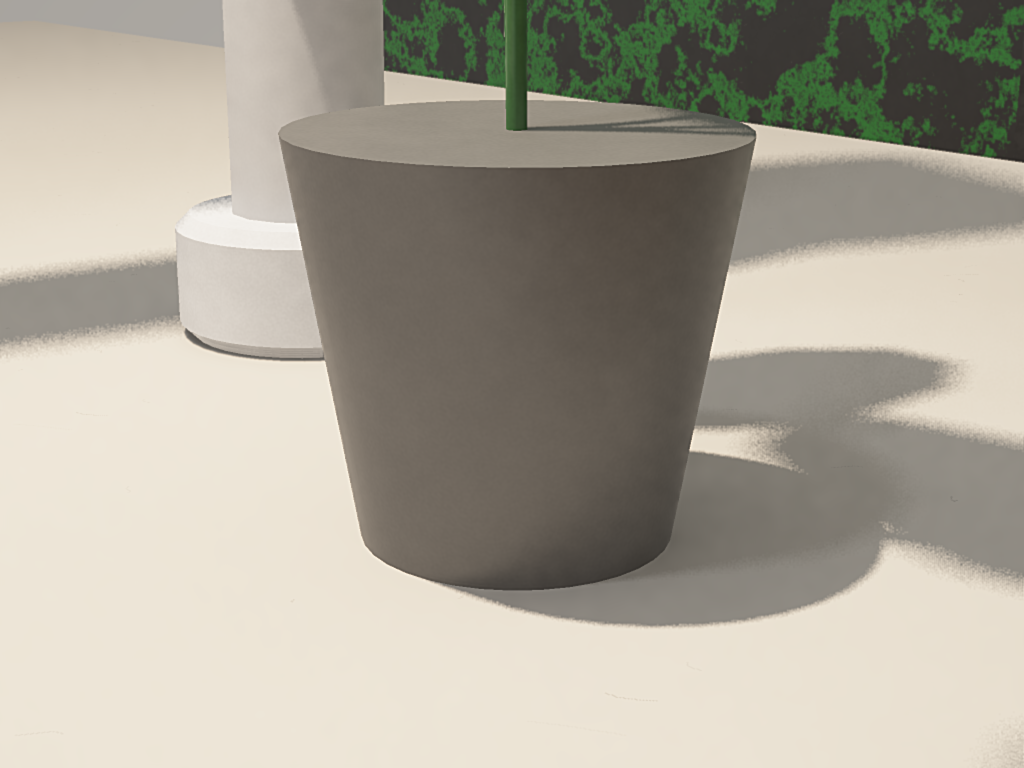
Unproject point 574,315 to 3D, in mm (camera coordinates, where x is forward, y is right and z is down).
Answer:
(279, 11, -12)

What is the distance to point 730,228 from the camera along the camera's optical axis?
298 mm

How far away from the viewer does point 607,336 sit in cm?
28.3

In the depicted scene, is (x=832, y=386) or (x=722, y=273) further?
(x=832, y=386)

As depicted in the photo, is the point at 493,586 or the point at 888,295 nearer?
the point at 493,586

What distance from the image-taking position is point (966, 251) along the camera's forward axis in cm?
58.6

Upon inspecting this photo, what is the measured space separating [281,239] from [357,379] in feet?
0.494

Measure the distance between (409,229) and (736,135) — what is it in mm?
67

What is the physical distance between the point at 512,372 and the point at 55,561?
0.327ft

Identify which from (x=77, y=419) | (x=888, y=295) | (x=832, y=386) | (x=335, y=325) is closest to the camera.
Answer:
(x=335, y=325)

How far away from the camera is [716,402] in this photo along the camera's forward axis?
1.356 ft

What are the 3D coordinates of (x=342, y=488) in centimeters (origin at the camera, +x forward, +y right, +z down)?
(35.4, -3.6, 2.2)

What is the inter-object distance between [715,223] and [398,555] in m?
0.085

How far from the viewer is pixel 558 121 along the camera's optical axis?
1.048ft

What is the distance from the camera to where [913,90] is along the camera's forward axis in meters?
3.474

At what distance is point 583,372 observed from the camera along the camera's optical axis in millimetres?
285

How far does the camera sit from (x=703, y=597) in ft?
0.983

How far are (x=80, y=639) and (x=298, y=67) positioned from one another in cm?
20.4

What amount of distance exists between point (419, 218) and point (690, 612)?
85mm

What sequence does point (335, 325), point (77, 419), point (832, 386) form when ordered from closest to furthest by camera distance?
1. point (335, 325)
2. point (77, 419)
3. point (832, 386)

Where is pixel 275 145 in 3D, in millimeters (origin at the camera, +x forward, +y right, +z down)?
(447, -64, -65)

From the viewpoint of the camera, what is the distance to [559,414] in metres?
0.287

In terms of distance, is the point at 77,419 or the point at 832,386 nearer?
the point at 77,419
